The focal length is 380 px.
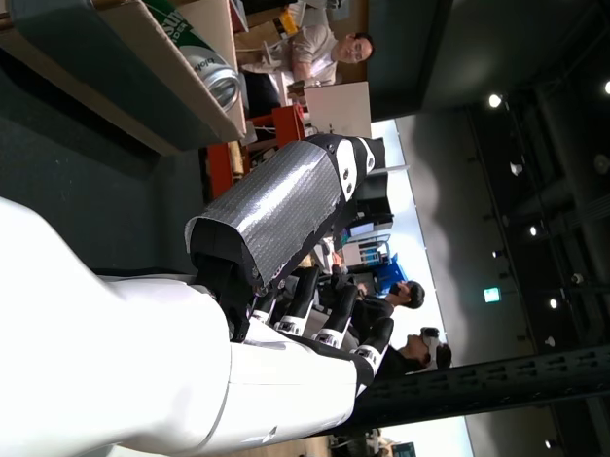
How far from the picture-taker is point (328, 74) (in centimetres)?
248.0

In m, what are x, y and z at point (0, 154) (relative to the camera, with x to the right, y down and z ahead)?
(-0.176, -0.043, 0.222)

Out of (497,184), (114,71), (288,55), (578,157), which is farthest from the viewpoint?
(497,184)

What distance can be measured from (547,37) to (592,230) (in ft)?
7.88

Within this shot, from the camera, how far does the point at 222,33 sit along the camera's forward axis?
435 millimetres

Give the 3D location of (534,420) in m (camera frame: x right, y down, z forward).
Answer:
(3.104, 2.602, 5.064)

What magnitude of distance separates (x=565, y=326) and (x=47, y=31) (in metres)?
6.35

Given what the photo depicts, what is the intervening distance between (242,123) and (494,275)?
5.74m

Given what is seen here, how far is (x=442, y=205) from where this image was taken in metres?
5.56

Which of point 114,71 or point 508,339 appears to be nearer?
point 114,71

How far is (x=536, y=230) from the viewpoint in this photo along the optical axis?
17.554 feet

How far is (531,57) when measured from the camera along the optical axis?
488.4cm

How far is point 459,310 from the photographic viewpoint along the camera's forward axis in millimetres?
5369

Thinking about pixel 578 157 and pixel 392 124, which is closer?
pixel 578 157

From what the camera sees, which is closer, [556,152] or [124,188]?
[124,188]

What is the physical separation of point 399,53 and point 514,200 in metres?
2.64

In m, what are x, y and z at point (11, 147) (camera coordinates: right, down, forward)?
(-0.177, -0.049, 0.230)

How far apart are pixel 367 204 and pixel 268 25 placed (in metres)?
1.96

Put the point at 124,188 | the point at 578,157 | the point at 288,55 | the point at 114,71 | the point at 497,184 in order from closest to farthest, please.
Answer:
the point at 114,71 < the point at 124,188 < the point at 288,55 < the point at 578,157 < the point at 497,184

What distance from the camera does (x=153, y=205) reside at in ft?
1.27

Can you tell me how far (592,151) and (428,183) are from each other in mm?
2007

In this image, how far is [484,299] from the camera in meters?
5.35

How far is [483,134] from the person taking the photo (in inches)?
220.85
